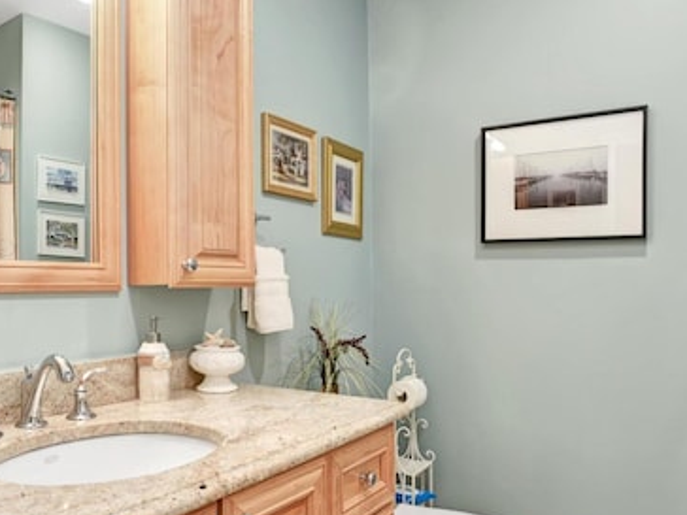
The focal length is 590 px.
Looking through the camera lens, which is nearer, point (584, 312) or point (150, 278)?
point (150, 278)

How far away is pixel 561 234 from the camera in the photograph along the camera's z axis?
2.37 m

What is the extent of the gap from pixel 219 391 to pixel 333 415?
387mm

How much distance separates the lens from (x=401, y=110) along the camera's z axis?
2687mm

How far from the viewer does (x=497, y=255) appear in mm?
2486

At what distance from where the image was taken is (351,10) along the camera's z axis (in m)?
2.63

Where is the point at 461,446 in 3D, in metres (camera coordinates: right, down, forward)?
(0.47, 0.78, 2.50)

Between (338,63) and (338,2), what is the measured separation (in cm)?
26

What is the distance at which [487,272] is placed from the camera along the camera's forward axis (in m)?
2.50

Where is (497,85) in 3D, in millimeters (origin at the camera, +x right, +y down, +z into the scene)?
(596, -684, 2504)

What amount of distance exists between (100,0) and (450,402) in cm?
196

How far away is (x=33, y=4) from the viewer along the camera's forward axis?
128 cm

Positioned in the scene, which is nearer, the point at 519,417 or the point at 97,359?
the point at 97,359

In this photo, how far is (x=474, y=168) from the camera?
254cm

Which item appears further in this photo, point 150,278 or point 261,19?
point 261,19

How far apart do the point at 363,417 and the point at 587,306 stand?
1313mm

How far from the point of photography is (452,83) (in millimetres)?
2589

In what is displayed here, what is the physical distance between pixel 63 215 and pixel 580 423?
1.96 metres

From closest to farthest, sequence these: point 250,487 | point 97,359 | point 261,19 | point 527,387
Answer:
point 250,487 < point 97,359 < point 261,19 < point 527,387

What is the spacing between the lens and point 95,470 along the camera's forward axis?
3.73 feet

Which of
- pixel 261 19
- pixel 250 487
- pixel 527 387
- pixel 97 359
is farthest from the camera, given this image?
pixel 527 387

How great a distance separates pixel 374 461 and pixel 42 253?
3.01 feet

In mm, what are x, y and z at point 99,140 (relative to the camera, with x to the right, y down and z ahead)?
(-604, -288, 1391)
